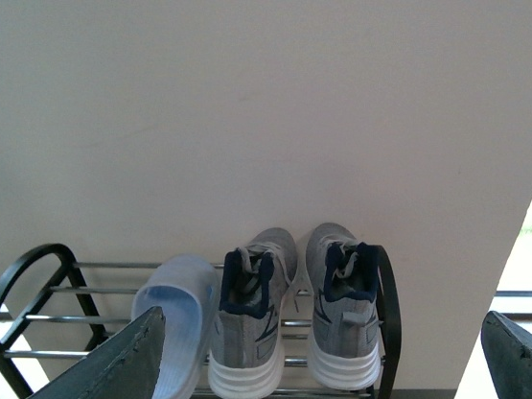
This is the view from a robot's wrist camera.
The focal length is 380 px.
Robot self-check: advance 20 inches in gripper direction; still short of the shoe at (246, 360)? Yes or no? no
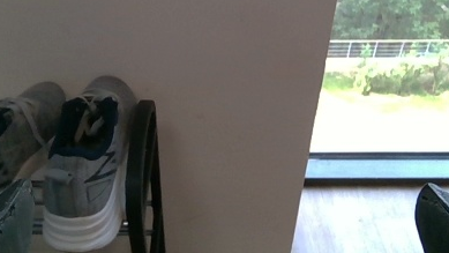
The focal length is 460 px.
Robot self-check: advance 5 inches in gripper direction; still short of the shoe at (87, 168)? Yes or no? yes
